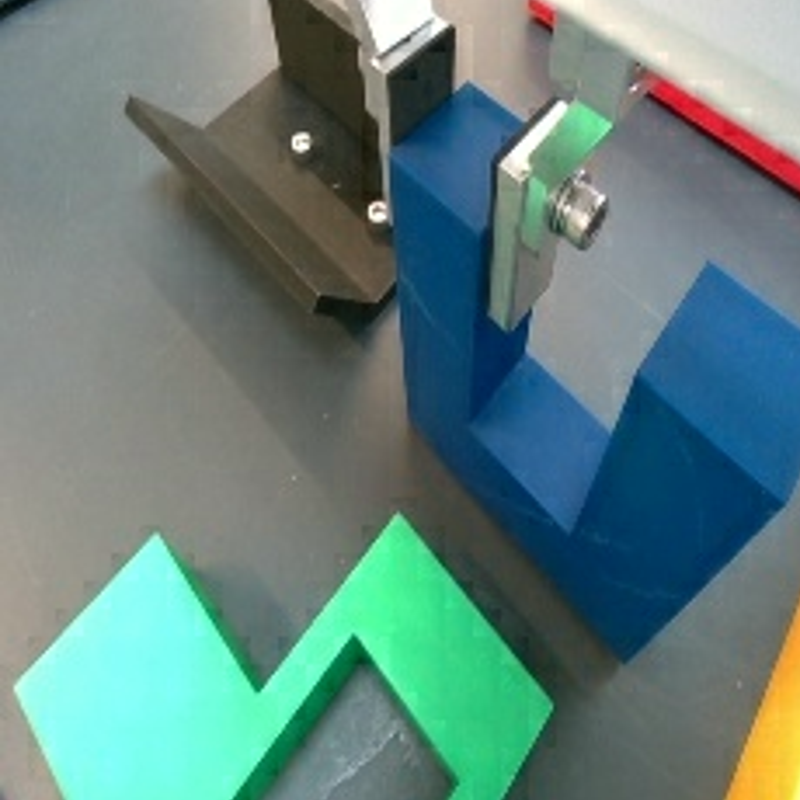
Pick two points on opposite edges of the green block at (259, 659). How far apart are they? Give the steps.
True size ≈ 13.3 cm
Edges: (40, 659), (516, 659)
Size in pixels = 516 - 40 = 476 px
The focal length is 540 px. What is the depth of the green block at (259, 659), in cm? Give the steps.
Depth = focal length * true size / size in pixels = 540 * 13.3 / 476 = 15.1 cm
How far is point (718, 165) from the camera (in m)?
0.275
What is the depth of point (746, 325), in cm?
11.1
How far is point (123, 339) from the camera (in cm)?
22.6
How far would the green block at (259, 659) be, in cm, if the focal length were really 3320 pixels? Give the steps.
Depth = focal length * true size / size in pixels = 3320 * 13.3 / 476 = 92.8 cm
